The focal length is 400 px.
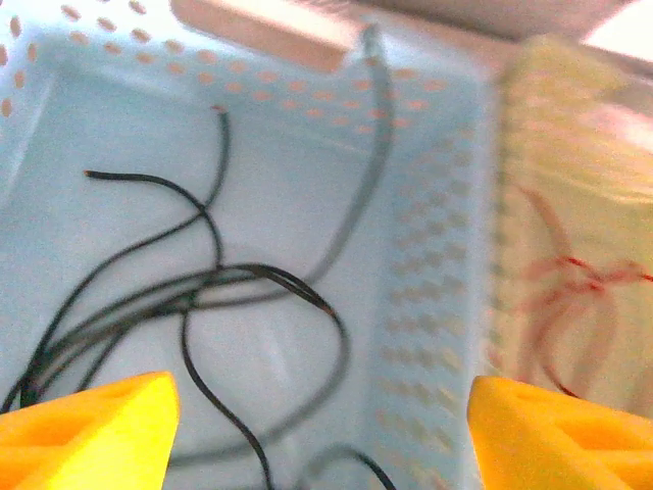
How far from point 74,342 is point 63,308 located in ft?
0.052

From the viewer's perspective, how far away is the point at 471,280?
0.574 ft

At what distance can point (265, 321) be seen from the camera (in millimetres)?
206

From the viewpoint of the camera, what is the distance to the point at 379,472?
203 mm

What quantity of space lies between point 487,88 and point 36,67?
0.658ft

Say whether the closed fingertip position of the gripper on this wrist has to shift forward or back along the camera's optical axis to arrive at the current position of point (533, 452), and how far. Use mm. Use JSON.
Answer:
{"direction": "back", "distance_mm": 26}

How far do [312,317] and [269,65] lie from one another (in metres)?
0.125

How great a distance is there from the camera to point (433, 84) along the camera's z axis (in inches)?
7.51

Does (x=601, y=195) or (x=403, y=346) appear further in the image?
(x=601, y=195)

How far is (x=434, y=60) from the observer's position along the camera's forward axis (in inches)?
6.97

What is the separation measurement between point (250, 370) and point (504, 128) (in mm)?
165

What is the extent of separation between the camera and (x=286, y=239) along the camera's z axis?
8.58 inches

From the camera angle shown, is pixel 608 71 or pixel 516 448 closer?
pixel 516 448

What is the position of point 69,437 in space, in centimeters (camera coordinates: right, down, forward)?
(-4.6, 3.5, 7.3)

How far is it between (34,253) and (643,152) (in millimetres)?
376

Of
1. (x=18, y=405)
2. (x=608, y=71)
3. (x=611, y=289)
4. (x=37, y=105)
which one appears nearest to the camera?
(x=18, y=405)

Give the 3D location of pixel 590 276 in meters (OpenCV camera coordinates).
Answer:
(0.190, 0.019, 0.280)

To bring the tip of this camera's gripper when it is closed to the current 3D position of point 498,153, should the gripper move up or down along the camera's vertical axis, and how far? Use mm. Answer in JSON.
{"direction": "up", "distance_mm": 76}

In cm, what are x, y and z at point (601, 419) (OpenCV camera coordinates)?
(5.1, 3.1, 7.1)

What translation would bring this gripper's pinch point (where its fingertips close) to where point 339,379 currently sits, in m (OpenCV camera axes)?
(0.009, 0.034, 0.116)

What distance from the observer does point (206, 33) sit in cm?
16.6

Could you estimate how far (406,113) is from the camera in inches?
8.41

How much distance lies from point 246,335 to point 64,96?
14.7cm

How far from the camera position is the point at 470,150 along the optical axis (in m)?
0.182

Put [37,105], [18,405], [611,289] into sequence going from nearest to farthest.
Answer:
[18,405]
[37,105]
[611,289]

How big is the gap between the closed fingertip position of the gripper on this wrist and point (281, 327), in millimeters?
115

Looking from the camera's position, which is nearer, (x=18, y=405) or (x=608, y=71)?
(x=18, y=405)
